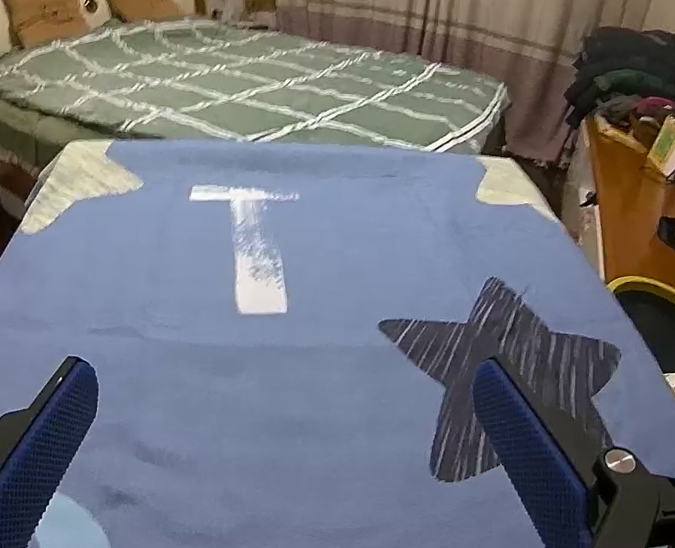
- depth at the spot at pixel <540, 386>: 33.1 centimetres
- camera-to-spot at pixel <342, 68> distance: 188.5 centimetres
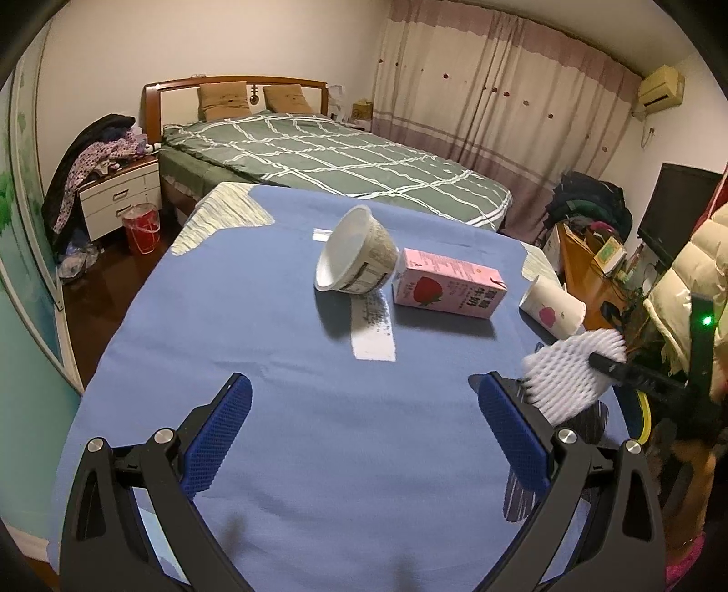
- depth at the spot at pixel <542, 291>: 31.0 centimetres
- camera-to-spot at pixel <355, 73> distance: 252.9 centimetres
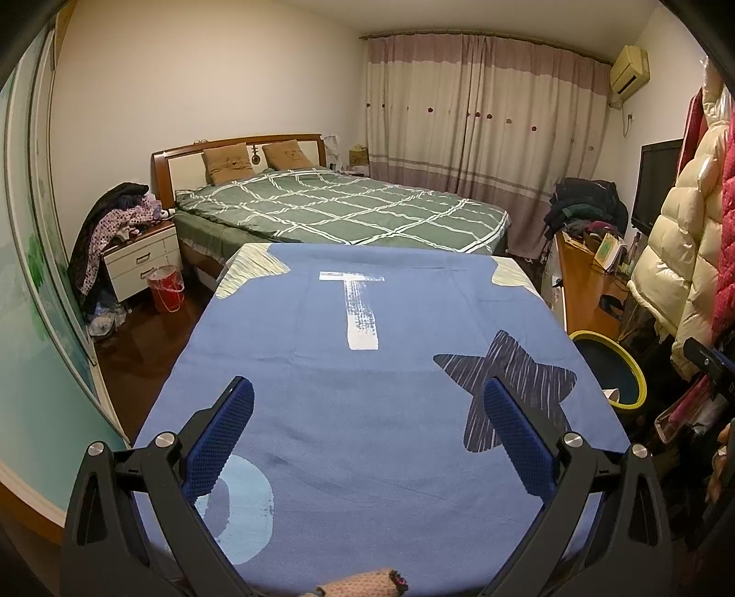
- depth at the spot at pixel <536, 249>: 258.6 centimetres
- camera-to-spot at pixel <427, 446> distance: 25.0 centimetres
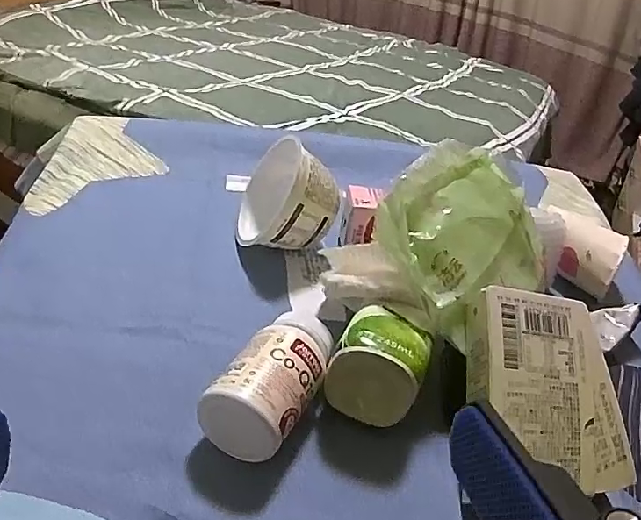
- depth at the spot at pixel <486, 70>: 208.1 centimetres
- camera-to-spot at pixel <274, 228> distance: 39.5 centimetres
